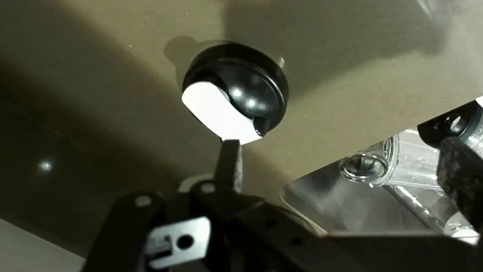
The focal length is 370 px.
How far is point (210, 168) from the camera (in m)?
0.440
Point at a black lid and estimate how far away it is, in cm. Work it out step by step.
Location: (230, 65)
Endpoints: (196, 56), (286, 108)
Size in the image = sqrt((286 - 196)^2 + (108 - 56)^2) = 104 px
Real size: about 9.0 cm
Depth = focal length * real size / size in the image = 370 * 9.0 / 104 = 32.0 cm
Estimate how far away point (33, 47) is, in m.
0.346
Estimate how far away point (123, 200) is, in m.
0.108
